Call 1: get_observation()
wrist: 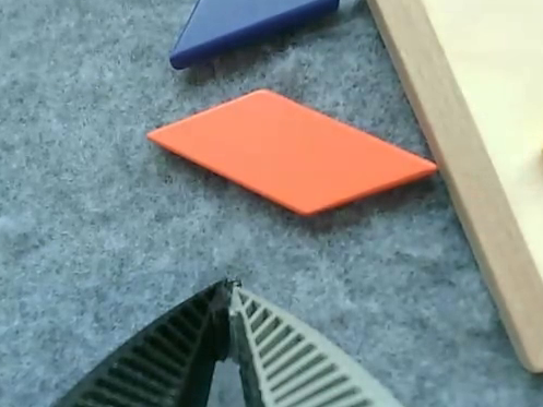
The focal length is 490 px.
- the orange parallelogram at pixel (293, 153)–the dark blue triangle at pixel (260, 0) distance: 1.6 inches
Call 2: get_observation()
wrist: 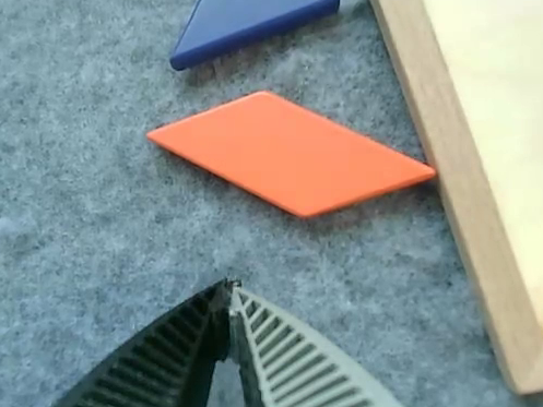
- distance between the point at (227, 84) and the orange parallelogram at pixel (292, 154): 1.2 inches
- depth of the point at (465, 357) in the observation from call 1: 4.9 inches
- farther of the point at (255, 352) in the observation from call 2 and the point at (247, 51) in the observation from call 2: The point at (247, 51) in the observation from call 2
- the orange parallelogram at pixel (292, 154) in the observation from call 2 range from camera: 4.9 inches
